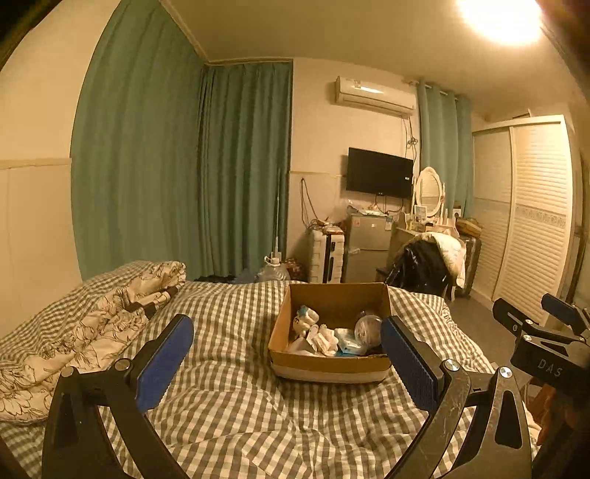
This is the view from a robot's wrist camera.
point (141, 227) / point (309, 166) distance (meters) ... 1.61
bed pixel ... (236, 405)
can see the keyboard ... 0
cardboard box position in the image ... (328, 362)
